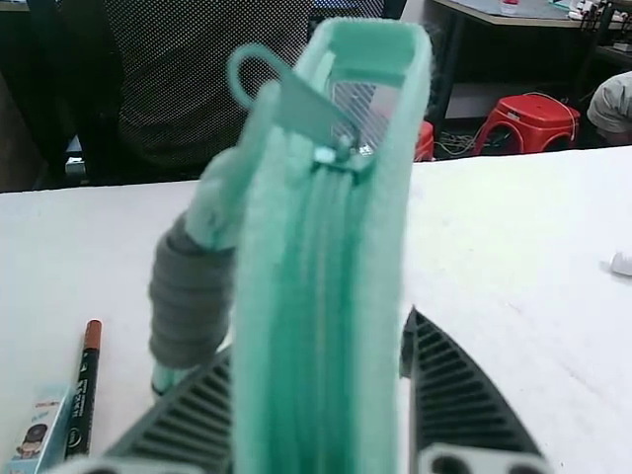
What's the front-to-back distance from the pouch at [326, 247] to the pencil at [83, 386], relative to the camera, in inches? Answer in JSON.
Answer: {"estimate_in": 5.3}
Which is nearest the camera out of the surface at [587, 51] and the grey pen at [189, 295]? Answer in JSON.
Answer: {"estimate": "grey pen at [189, 295]"}
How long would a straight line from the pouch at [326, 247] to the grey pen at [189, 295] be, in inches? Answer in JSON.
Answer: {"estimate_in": 2.8}
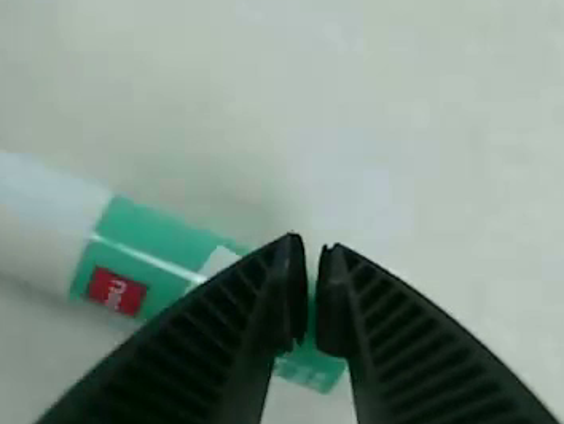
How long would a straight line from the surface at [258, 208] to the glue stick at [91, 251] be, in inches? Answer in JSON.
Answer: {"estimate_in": 1.4}
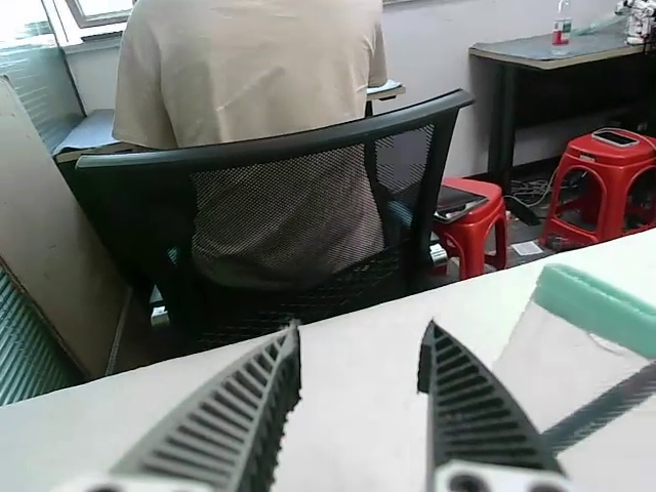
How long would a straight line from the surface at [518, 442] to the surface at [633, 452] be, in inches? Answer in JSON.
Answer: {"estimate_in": 13.2}
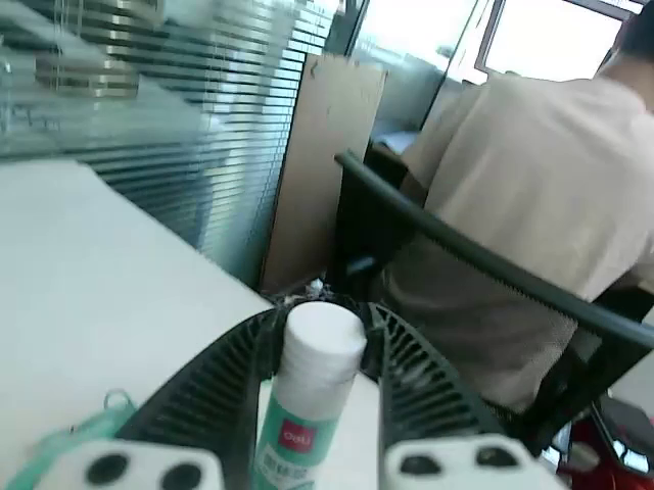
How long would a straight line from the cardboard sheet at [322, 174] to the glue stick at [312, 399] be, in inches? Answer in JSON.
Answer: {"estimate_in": 51.1}
